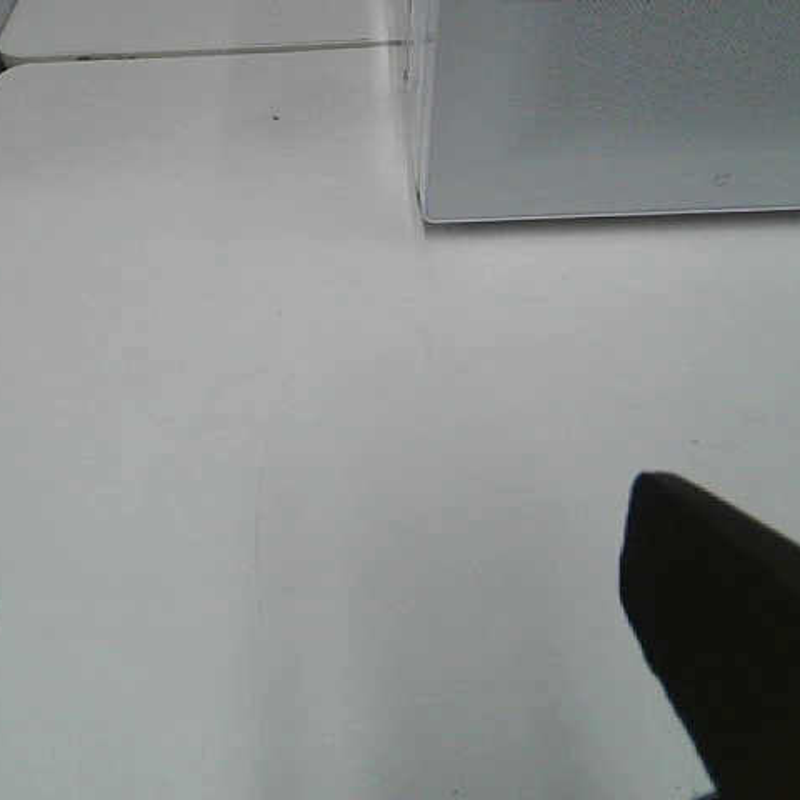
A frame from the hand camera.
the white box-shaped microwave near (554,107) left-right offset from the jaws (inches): right: 5.6
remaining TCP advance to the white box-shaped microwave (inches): 14.7
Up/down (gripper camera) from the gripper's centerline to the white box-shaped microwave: up
